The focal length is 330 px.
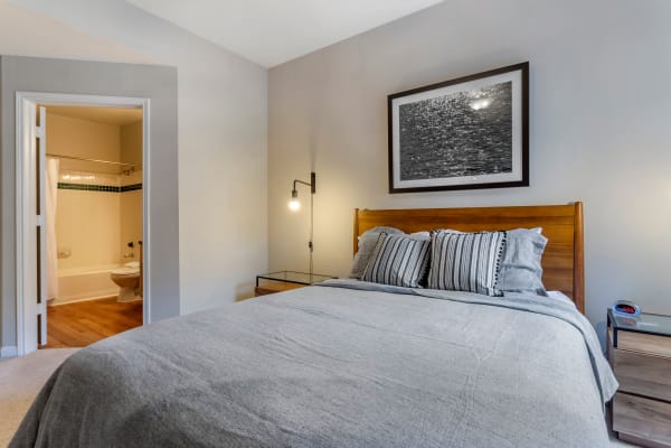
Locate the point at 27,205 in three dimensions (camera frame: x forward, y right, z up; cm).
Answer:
(274, -253, 15)

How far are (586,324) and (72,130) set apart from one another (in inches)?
242

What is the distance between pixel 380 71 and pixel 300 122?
98 centimetres

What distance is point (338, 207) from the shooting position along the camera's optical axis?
317cm

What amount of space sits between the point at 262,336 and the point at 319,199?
7.19ft

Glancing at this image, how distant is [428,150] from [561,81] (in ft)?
3.01

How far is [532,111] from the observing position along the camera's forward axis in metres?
2.21

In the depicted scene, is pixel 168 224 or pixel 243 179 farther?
pixel 243 179

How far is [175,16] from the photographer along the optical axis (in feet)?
8.97

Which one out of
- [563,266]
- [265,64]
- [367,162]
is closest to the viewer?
[563,266]

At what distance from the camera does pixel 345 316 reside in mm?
1459

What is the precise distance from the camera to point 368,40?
2941 millimetres

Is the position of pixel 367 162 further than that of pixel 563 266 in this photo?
Yes

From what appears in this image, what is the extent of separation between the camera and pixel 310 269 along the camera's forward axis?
3.38m

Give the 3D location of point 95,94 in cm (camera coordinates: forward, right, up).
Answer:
(276, -198, 107)

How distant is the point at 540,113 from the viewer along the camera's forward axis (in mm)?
2188

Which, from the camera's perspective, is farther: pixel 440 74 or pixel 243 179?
pixel 243 179

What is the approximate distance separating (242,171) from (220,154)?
0.29m

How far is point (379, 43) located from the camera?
9.43 ft

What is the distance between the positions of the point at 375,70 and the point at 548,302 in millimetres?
2257

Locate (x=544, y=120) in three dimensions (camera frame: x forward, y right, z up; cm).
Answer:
(218, 136, 68)

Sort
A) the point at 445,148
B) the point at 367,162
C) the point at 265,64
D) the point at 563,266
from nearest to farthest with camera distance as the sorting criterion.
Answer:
1. the point at 563,266
2. the point at 445,148
3. the point at 367,162
4. the point at 265,64

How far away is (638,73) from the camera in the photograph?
1.91 metres
